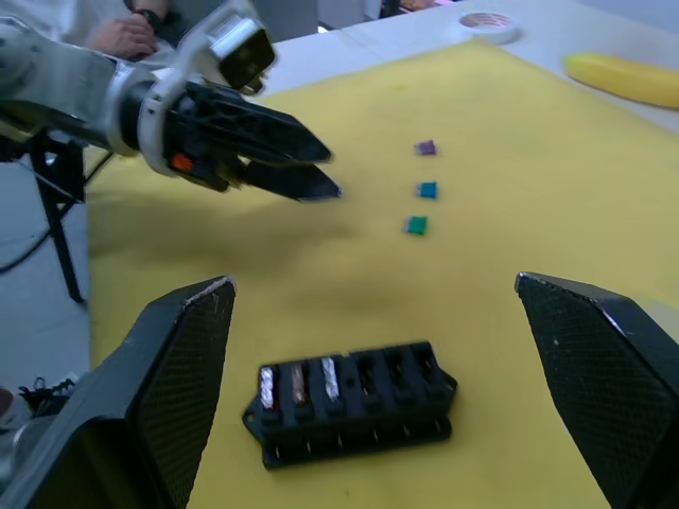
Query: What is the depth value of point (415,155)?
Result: 38.2 centimeters.
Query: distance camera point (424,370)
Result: 20.6 centimeters.
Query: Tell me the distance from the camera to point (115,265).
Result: 30.8 centimeters.
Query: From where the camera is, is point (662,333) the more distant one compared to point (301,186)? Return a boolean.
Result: False
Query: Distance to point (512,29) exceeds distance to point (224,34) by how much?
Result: 36.3 centimeters.
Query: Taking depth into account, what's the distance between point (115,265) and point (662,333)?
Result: 32.6 centimeters.
